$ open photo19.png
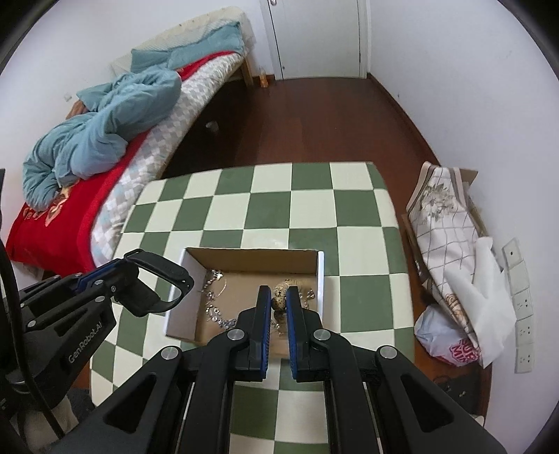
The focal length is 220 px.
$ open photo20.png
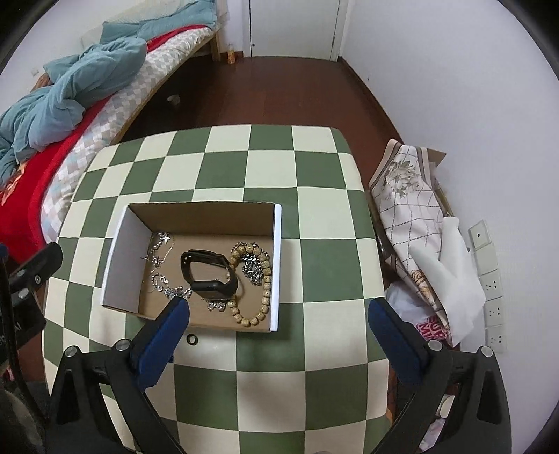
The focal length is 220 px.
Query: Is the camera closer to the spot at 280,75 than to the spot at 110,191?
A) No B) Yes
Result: A
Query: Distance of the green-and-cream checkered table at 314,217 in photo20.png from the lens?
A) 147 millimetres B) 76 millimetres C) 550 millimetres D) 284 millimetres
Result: D
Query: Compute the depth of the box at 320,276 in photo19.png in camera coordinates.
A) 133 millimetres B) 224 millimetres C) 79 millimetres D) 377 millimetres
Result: B
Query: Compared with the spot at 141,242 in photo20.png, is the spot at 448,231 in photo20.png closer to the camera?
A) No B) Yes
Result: A
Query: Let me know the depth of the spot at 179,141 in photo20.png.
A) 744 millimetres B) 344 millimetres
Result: B
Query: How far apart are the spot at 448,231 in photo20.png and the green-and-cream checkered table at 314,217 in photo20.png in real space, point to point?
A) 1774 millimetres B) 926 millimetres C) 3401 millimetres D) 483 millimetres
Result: D
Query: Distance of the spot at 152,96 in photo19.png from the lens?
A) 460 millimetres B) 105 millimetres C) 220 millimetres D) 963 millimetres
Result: A
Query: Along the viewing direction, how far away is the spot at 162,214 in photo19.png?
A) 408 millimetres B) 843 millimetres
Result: A
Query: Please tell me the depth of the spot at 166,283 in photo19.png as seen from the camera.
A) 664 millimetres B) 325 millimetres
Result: B
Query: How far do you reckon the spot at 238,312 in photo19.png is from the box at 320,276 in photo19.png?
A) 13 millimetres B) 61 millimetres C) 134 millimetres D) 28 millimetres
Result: C
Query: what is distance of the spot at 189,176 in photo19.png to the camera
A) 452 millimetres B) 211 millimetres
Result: A
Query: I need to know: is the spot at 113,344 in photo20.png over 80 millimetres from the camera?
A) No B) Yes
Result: B
